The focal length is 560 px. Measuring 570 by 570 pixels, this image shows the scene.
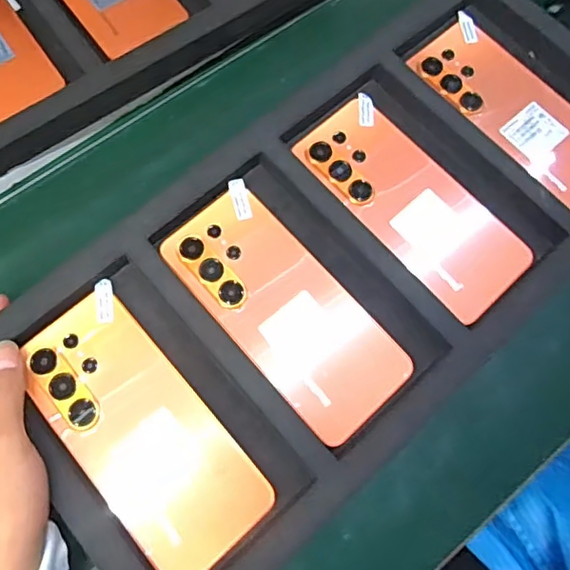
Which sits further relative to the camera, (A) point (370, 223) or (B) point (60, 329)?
(A) point (370, 223)

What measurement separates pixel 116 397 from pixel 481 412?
254 millimetres

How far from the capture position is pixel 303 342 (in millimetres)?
365

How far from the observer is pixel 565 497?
497 mm

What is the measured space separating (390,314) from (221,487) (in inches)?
6.11

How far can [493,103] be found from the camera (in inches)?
17.04

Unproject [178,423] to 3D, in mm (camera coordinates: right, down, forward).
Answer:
(-65, 83, 342)

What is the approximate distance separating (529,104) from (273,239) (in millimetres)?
227

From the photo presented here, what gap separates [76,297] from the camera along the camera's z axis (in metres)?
0.351

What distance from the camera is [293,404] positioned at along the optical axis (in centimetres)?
35.2

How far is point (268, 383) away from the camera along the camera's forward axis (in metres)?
0.353

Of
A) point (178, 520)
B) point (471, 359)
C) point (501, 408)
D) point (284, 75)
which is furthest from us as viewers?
point (284, 75)

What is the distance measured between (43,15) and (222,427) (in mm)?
354

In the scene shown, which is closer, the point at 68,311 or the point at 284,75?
the point at 68,311

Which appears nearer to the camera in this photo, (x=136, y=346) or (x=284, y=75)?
(x=136, y=346)

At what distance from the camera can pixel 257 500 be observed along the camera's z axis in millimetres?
335

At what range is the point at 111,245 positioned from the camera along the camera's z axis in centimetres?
35.9

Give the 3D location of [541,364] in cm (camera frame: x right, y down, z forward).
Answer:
(18.8, 5.8, 43.8)

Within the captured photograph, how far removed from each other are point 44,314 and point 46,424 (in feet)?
0.218

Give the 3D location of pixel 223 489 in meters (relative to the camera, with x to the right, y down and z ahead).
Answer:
(-0.037, 0.119, 0.335)

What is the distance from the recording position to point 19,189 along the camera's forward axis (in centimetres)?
42.1

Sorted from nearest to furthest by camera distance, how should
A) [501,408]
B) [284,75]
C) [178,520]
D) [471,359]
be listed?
[178,520]
[471,359]
[501,408]
[284,75]

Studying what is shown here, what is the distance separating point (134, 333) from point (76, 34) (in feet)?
0.826
